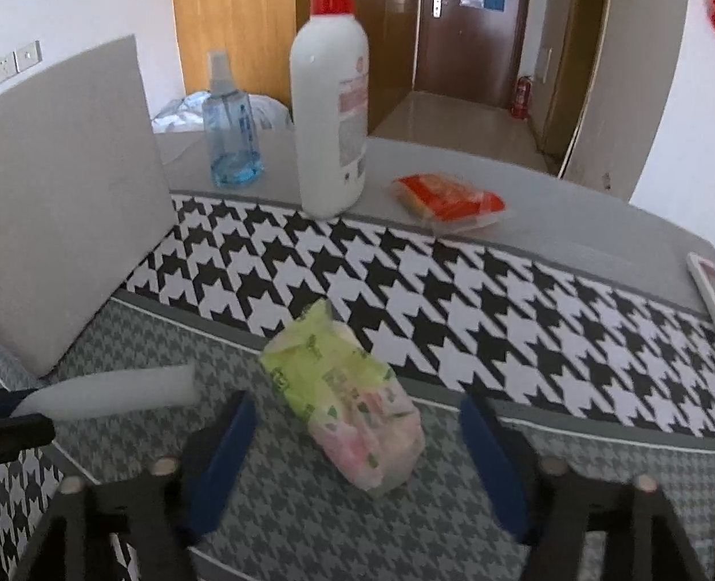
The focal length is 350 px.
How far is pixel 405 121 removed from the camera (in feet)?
8.283

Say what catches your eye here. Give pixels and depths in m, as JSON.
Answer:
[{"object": "snack packet", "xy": [447, 198], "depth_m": 0.244}, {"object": "pump bottle", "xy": [330, 109], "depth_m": 0.199}, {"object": "spray bottle", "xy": [230, 126], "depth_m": 0.262}, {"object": "tissue packet", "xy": [346, 401], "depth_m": 0.130}, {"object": "tablecloth", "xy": [471, 303], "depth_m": 0.203}]

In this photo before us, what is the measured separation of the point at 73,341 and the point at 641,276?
0.435m

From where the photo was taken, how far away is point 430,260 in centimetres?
22.9

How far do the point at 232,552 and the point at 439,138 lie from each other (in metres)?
2.570

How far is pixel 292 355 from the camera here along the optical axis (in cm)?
13.6

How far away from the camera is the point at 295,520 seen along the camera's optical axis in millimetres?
120

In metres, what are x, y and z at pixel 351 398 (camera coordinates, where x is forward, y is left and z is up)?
(0.131, 0.002, -0.042)

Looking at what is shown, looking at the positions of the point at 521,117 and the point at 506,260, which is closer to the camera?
the point at 506,260

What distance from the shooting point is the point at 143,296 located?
0.672ft

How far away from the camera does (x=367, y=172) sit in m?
0.313

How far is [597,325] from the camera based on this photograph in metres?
0.192

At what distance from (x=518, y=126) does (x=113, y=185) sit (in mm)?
3297

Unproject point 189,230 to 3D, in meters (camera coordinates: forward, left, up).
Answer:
(0.255, 0.134, 0.049)

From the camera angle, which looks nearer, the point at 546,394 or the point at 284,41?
the point at 546,394

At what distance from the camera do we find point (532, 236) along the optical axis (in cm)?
25.3

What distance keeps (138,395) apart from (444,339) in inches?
6.03

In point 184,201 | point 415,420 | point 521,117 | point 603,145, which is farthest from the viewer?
point 521,117
